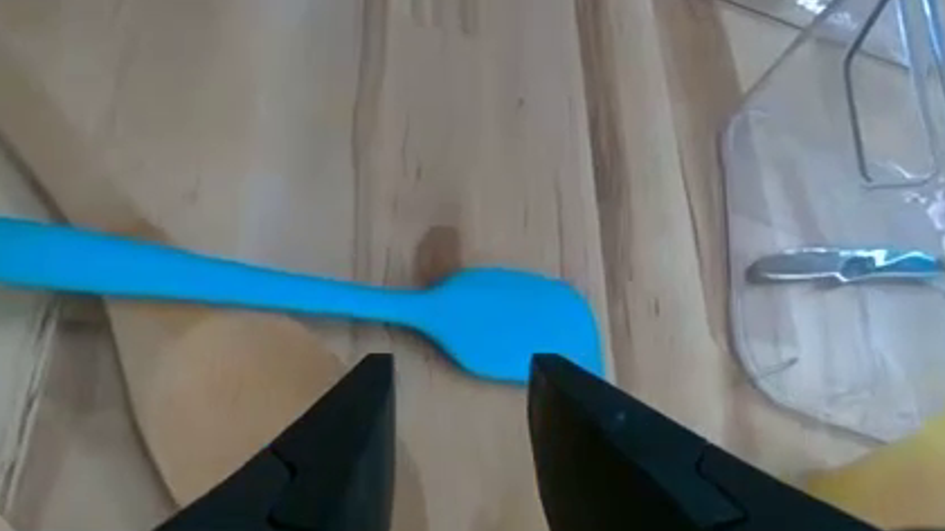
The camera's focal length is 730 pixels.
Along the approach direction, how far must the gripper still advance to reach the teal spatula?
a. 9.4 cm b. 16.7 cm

a. 9.4 cm

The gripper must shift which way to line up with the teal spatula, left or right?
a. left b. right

a. left

